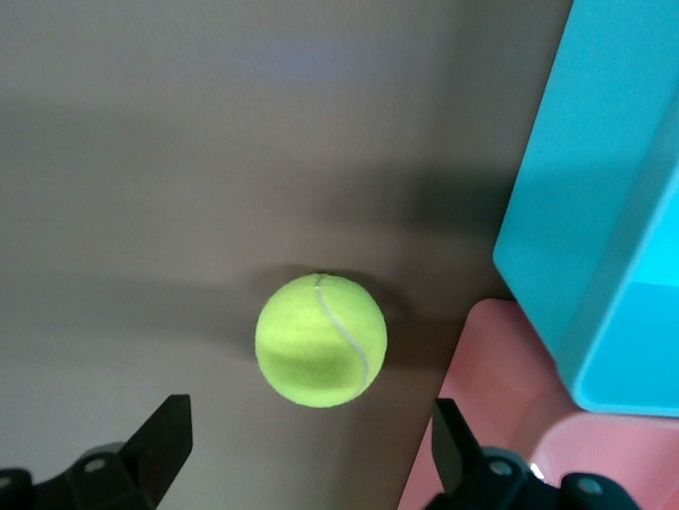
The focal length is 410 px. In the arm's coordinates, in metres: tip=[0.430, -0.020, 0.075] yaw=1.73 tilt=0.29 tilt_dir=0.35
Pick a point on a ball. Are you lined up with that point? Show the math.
Ball: pixel (321, 328)
Going straight down, the gripper lands at: (314, 366)
Error right in the picture ≈ 0.004 m
Error up in the picture ≈ 0.016 m
Picture right, in the arm's axes = (cos(yaw), sin(yaw)) = (cos(1.73), sin(1.73)) = (-0.159, 0.987)
Picture up, in the arm's axes = (-sin(yaw), cos(yaw)) = (-0.987, -0.159)
Move = error right · picture right + error up · picture up = 0.004 · (-0.159, 0.987) + 0.016 · (-0.987, -0.159) = (-0.016, 0.001) m
Target = tip + move = (0.430, -0.020) + (-0.016, 0.001) = (0.414, -0.019) m
Distance to move = √((-0.016)² + 0.001²) = 0.016 m
Lined up (within 0.02 m)? 0.016 < 0.02, so yes
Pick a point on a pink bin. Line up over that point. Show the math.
Pink bin: pixel (512, 398)
Going straight down, the gripper lands at: (314, 366)
Error right in the picture ≈ 0.084 m
Error up in the picture ≈ -0.006 m
Picture right, in the arm's axes = (cos(yaw), sin(yaw)) = (cos(1.73), sin(1.73)) = (-0.159, 0.987)
Picture up, in the arm's axes = (-sin(yaw), cos(yaw)) = (-0.987, -0.159)
Move = error right · picture right + error up · picture up = 0.084 · (-0.159, 0.987) + (-0.006) · (-0.987, -0.159) = (-0.007, 0.084) m
Target = tip + move = (0.430, -0.020) + (-0.007, 0.084) = (0.423, 0.064) m
Distance to move = √((-0.007)² + 0.084²) = 0.084 m
Lined up to begin with (within 0.02 m)? 0.084 ≥ 0.02, so no
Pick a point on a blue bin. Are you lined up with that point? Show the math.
Blue bin: pixel (586, 255)
Going straight down, the gripper lands at: (314, 366)
Error right in the picture ≈ 0.097 m
Error up in the picture ≈ 0.062 m
Picture right, in the arm's axes = (cos(yaw), sin(yaw)) = (cos(1.73), sin(1.73)) = (-0.159, 0.987)
Picture up, in the arm's axes = (-sin(yaw), cos(yaw)) = (-0.987, -0.159)
Move = error right · picture right + error up · picture up = 0.097 · (-0.159, 0.987) + 0.062 · (-0.987, -0.159) = (-0.077, 0.086) m
Target = tip + move = (0.430, -0.020) + (-0.077, 0.086) = (0.353, 0.066) m
Distance to move = √((-0.077)² + 0.086²) = 0.115 m
Lined up (within 0.02 m)? 0.115 ≥ 0.02, so no
